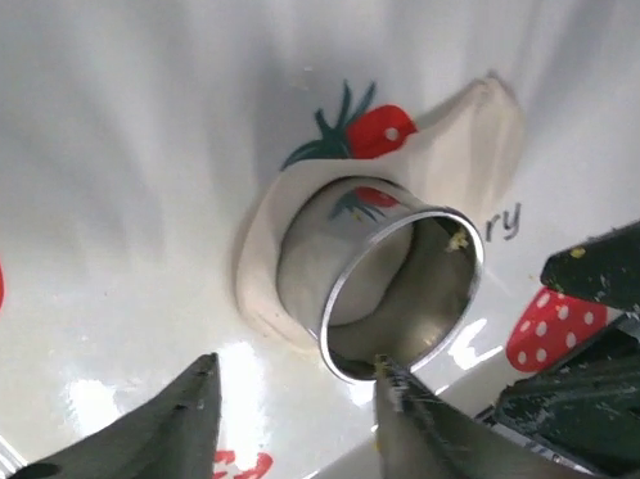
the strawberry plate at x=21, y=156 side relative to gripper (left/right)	Left
